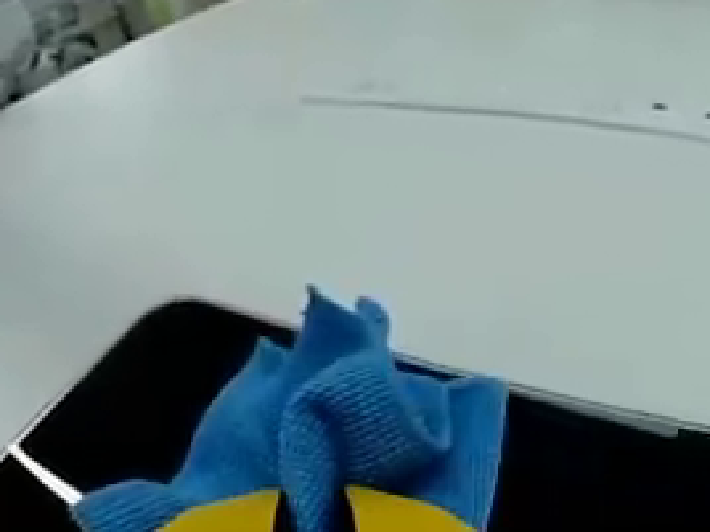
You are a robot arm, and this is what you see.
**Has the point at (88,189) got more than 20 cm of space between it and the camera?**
yep

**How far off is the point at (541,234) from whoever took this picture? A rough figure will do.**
around 22 cm

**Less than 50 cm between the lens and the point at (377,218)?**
yep

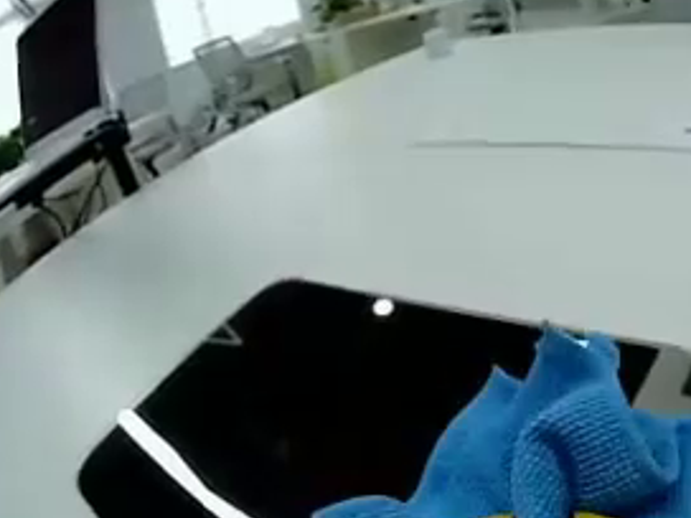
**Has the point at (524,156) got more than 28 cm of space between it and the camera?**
yep

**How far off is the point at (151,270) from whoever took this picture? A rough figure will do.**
around 43 cm

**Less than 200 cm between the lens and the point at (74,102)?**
yep

